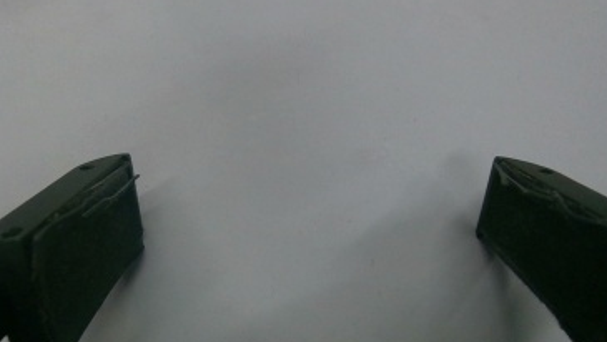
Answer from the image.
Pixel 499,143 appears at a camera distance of 13.4 centimetres.
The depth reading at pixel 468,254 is 12.0 centimetres.
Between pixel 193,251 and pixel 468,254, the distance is 9.0 centimetres.
